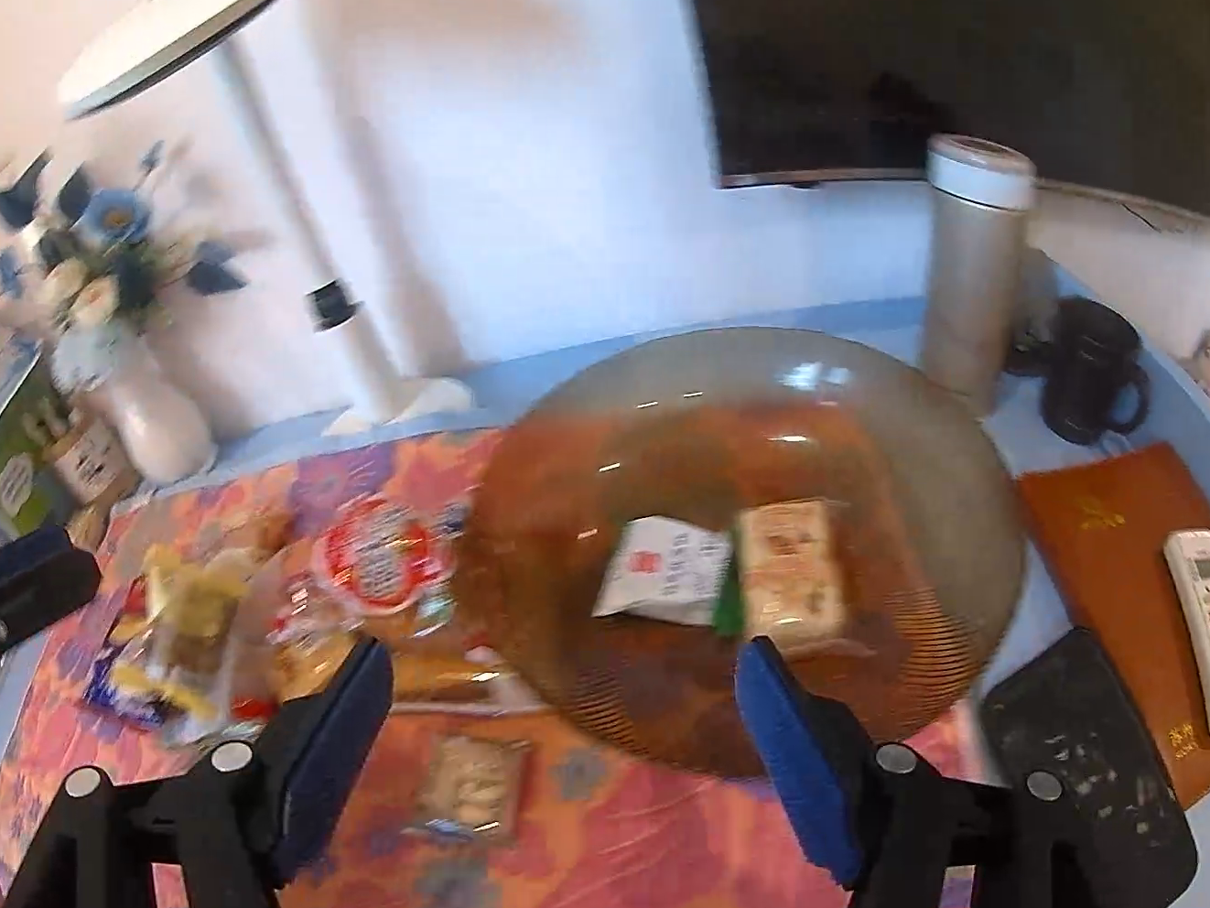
Q: Taking the beige cake packet @ 791,574 as the fixed target, in which direction, right or left, must the cracker packet @ 469,780 travel within the frame?
A: right
Q: For a robot that picked up the red-and-white round packet @ 377,559, which way would it carry it to reach the white snack packet @ 662,579, left or right in the frame?
A: right
Q: If the gripper fingers can only open to 5 inches, is the white snack packet @ 662,579 narrow enough to fit between them? True or false?
A: true
